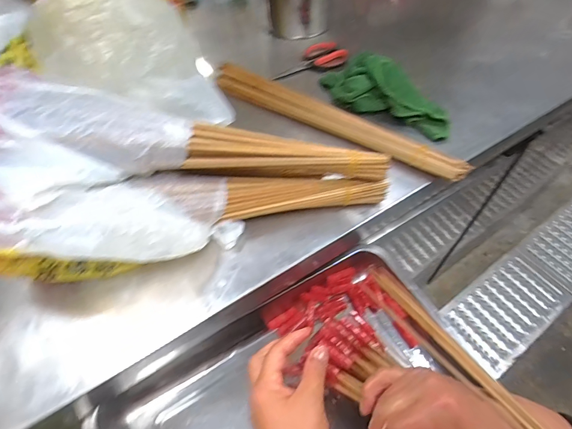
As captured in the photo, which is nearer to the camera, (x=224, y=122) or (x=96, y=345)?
(x=96, y=345)

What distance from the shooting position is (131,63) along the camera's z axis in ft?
1.28

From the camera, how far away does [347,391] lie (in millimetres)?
333

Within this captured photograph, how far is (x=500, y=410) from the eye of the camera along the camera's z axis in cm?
28.0

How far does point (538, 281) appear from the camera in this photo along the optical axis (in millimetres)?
1296

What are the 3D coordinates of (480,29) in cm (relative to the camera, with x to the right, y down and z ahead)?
(53.1, -50.5, 93.7)

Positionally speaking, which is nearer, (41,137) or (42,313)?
(41,137)

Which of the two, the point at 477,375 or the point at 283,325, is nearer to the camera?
the point at 477,375

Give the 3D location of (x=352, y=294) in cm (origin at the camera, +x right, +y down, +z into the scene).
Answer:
(9.4, 11.0, 48.6)

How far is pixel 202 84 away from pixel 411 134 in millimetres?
305

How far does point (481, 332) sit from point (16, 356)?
1.25m

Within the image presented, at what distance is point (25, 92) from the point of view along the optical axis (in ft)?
1.08

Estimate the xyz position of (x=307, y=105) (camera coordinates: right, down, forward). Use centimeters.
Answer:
(3.2, -16.1, 52.1)

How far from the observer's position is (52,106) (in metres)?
0.33

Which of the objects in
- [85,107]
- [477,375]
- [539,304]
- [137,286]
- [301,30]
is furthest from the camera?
[539,304]

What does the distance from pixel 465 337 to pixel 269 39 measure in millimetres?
1079

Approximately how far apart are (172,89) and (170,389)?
345mm

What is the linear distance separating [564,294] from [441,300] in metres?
0.47

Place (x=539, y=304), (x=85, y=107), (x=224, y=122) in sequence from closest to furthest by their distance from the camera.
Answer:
(x=85, y=107)
(x=224, y=122)
(x=539, y=304)

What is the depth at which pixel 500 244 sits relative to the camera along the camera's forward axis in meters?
1.39

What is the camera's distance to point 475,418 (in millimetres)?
266

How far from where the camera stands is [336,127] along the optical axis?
1.662 feet

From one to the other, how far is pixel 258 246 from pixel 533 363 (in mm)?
1191
